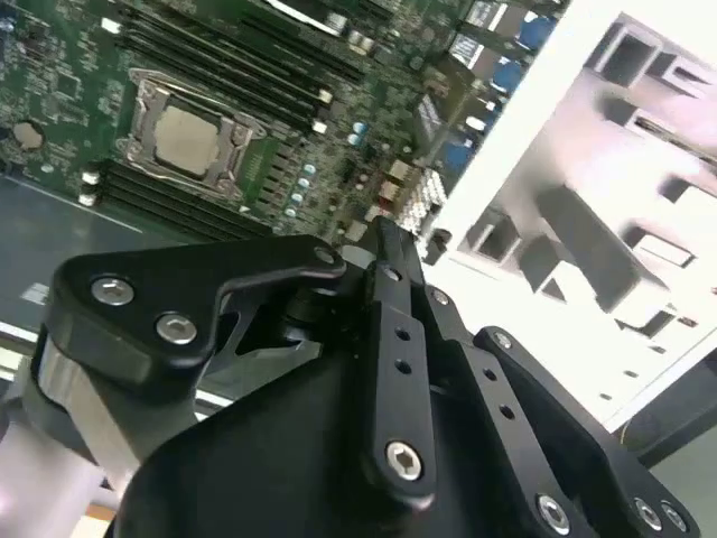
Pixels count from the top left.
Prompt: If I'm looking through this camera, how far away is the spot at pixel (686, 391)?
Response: Close to 162.3 centimeters.

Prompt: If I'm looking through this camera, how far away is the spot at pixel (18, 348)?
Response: Close to 25.4 centimeters.

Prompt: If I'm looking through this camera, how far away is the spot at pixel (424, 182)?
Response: Close to 29.4 centimeters.

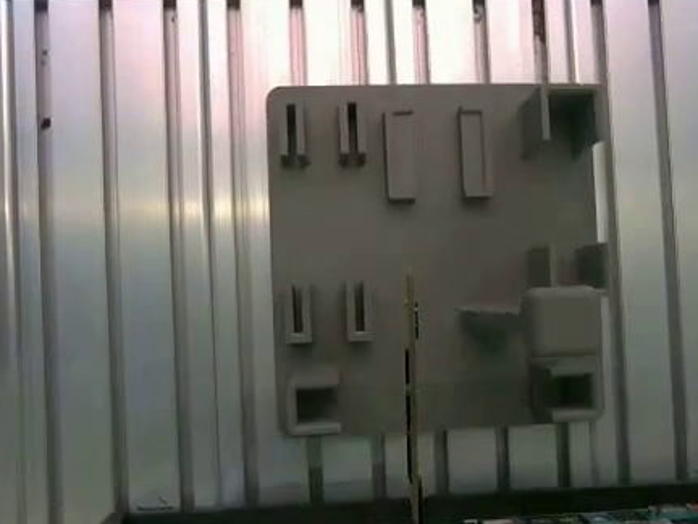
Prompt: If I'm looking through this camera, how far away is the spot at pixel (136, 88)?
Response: Close to 41.2 centimeters.

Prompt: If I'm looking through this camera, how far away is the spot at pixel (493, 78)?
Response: Close to 41.7 centimeters.

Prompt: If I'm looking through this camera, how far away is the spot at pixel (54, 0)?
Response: Close to 41.3 centimeters.

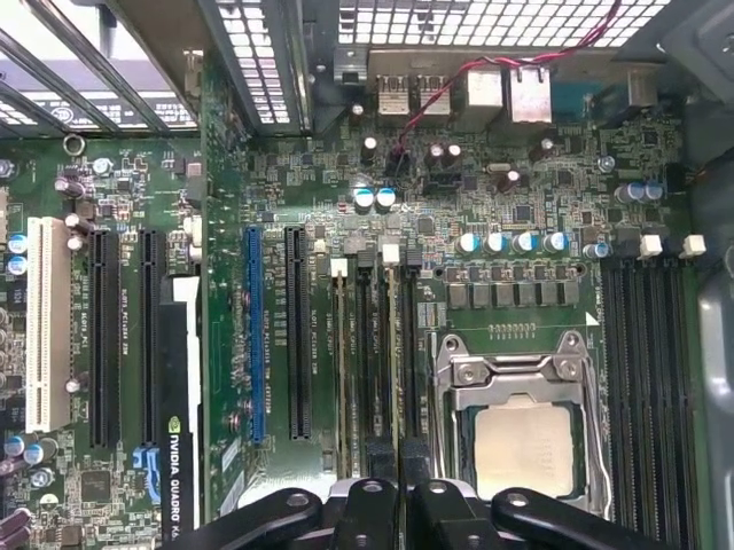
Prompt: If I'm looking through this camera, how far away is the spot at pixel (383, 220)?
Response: Close to 20.4 centimeters.

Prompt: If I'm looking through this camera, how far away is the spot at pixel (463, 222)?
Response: Close to 20.7 centimeters.

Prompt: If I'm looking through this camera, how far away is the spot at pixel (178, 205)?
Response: Close to 19.9 centimeters.

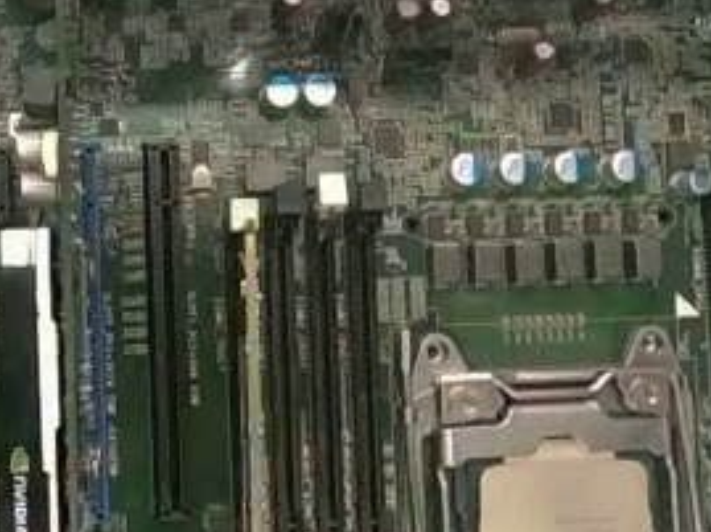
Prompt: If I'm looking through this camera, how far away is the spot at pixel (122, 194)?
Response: Close to 25.4 centimeters.

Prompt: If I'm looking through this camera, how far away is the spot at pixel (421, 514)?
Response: Close to 26.4 centimeters.

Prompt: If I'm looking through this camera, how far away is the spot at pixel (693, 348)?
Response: Close to 28.4 centimeters.

